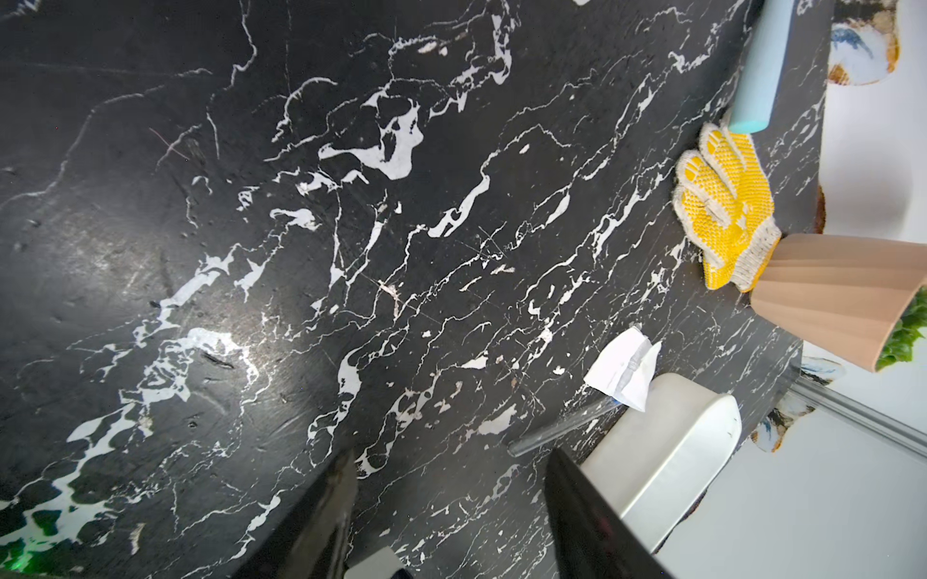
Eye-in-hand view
How far are the tips of the gripper jaws from the yellow glove, in cm? A rough figure will do. Answer: 34 cm away.
